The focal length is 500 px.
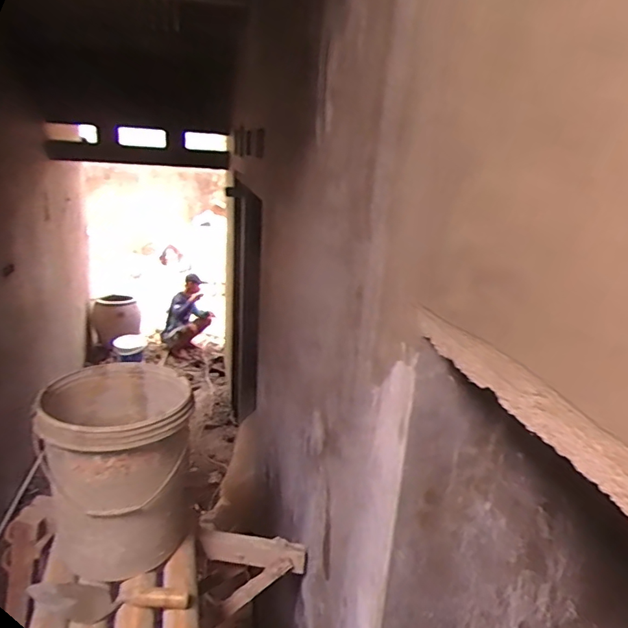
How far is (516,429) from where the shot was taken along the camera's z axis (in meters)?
0.710

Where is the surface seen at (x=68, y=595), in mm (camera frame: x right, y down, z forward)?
(-496, 568, 1007)

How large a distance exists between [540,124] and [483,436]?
437 millimetres

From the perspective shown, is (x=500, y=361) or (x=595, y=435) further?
(x=500, y=361)

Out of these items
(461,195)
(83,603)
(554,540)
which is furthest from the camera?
(83,603)

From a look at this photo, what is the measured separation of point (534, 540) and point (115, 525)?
2.635 feet

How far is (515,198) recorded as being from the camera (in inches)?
17.67

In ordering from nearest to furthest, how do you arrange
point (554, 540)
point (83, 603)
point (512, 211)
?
point (512, 211) < point (554, 540) < point (83, 603)

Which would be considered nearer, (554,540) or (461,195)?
(461,195)

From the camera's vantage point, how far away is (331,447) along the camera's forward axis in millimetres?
1068

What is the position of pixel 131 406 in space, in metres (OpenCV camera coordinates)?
(-0.474, 0.240, 1.293)

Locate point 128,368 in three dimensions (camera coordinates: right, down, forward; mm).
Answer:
(-462, 135, 1243)

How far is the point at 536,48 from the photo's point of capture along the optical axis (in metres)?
0.412

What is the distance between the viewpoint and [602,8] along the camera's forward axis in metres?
0.352

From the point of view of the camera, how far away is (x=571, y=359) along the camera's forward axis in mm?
377

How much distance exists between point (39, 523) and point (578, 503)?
4.180 ft

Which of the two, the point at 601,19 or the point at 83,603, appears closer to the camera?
the point at 601,19

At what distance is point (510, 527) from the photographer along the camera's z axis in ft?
2.527

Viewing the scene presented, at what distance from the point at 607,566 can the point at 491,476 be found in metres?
0.309

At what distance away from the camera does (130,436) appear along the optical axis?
0.983m

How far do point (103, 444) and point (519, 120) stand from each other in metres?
0.895

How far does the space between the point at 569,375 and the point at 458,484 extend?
1.303 ft

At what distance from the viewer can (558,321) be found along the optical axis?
0.395m
